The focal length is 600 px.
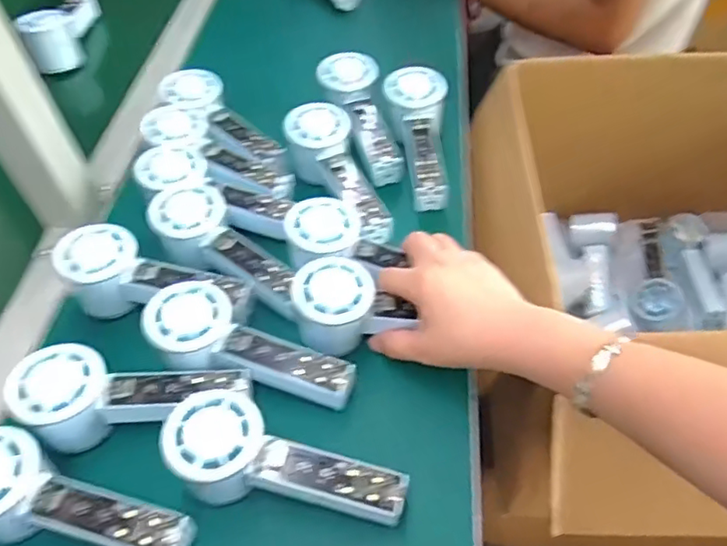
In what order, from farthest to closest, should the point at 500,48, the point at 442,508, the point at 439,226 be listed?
the point at 500,48 > the point at 439,226 > the point at 442,508

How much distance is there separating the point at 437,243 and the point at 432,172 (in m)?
0.117

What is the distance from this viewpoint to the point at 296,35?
0.796 metres

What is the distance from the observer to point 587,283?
0.740m

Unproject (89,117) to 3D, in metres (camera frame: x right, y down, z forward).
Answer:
(-0.372, -0.212, 0.827)

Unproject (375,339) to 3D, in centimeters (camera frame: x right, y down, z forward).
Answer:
(1.0, 5.2, 46.7)

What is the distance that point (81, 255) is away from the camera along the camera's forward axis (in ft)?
1.566

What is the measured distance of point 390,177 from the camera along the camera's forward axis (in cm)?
56.9

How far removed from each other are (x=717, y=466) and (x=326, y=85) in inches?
18.68

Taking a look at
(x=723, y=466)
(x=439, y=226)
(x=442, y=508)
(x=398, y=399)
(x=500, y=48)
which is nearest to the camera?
(x=723, y=466)

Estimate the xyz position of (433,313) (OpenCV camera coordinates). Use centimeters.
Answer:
(5.0, 2.9, 42.8)

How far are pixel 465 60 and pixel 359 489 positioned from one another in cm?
53.4

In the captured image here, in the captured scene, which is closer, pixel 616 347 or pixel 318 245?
pixel 616 347

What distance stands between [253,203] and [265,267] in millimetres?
79

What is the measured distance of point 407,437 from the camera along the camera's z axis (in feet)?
1.401

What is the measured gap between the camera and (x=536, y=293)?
466 mm

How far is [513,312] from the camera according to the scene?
40.6 centimetres

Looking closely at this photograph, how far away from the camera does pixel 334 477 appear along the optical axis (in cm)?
37.8

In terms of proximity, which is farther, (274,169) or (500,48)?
(500,48)

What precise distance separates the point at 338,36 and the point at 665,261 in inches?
20.22

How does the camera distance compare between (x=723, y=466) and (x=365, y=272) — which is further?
(x=365, y=272)

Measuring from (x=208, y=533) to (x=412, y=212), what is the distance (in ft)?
1.034

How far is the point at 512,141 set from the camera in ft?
1.913
